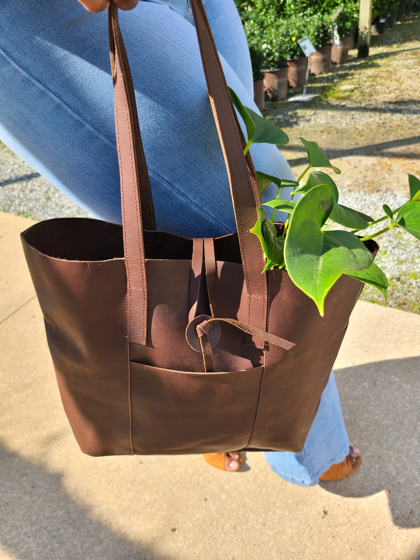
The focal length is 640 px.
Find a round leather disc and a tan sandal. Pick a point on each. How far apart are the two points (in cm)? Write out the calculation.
Round leather disc: pixel (195, 336), depth ≈ 76.0 cm
Tan sandal: pixel (342, 468), depth ≈ 115.0 cm
Offset across the image ≈ 37.5 cm
Depth offset = 115.0 - 76.0 = 39.0 cm
Straight-line distance = sqrt(offset across the image^2 + depth offset^2) = sqrt(37.5^2 + 39.0^2) = 54.1 cm
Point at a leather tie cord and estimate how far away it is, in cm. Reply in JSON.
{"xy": [244, 327], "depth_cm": 74.5}
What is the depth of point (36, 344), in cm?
151.0
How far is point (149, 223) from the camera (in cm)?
81.9
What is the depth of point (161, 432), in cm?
84.0
